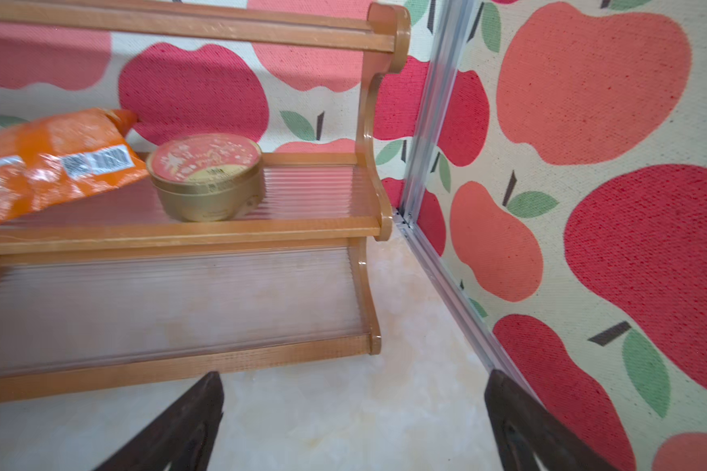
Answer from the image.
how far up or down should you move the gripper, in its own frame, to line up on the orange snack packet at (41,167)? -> 3.5 cm up.
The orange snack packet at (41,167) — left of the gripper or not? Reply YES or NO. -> YES.
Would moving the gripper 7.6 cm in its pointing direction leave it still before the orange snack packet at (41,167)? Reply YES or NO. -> YES.
